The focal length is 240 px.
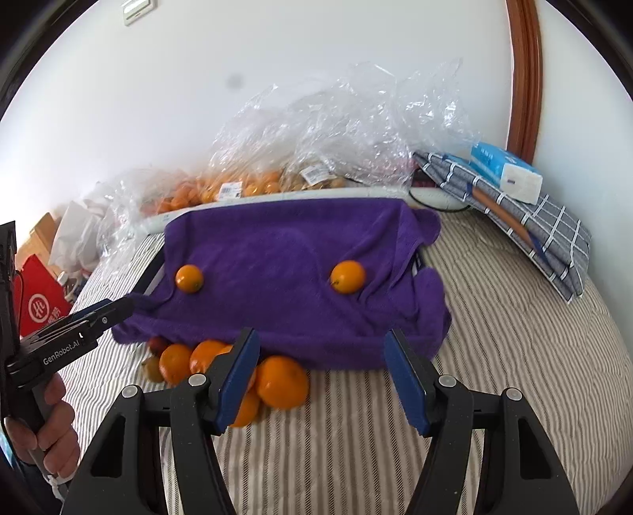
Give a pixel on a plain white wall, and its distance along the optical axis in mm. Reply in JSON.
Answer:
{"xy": [316, 79], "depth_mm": 347}

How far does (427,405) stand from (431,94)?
1.061 ft

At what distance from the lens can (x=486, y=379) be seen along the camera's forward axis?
0.518ft

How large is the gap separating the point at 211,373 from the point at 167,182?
464 millimetres

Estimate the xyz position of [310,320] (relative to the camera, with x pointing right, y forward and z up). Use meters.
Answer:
(-0.009, 0.221, -0.047)

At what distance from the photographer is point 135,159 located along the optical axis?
1.373ft

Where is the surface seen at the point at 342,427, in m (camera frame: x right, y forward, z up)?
(0.016, 0.154, -0.117)

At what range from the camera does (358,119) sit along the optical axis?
33.9 centimetres

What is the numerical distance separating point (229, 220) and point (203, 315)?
157 millimetres

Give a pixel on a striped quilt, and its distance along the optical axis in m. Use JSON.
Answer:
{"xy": [514, 356], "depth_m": 0.164}

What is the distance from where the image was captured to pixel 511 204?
0.23 m

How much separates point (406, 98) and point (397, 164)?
3.93 inches

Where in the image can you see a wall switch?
(136, 6)

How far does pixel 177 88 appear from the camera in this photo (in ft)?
1.07

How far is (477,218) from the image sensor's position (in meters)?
0.32

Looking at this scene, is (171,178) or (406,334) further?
(171,178)

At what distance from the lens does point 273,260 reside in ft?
0.94

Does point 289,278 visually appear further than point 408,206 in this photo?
No

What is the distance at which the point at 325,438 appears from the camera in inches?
5.85
